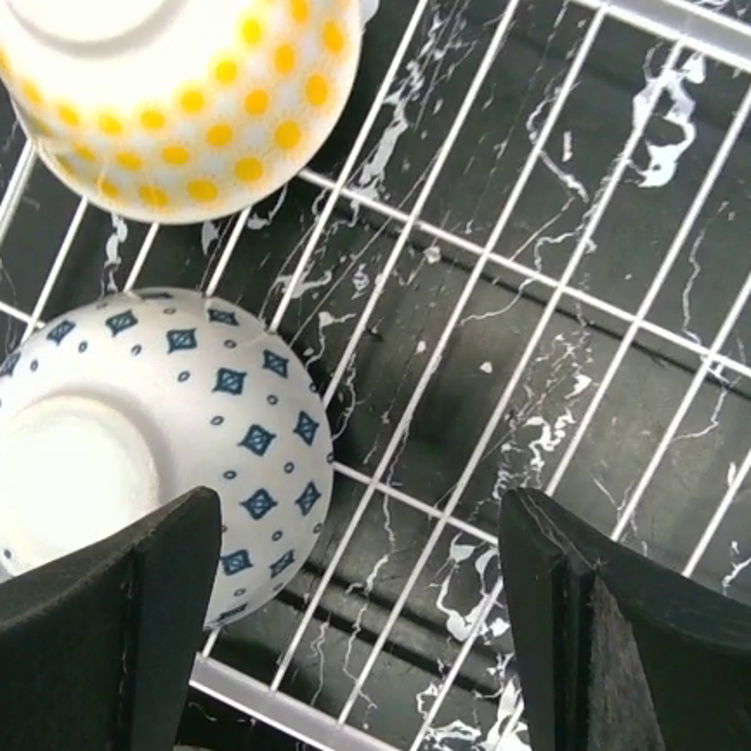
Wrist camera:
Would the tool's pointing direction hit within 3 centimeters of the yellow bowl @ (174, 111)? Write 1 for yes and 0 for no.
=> 0
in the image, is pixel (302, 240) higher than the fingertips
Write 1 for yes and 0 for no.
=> 1.
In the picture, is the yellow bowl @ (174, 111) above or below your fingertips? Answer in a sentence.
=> The yellow bowl @ (174, 111) appears above the fingertips in the picture.
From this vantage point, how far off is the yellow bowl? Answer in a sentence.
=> Seen from the camera, the yellow bowl lies at a depth of 18.7 centimeters.
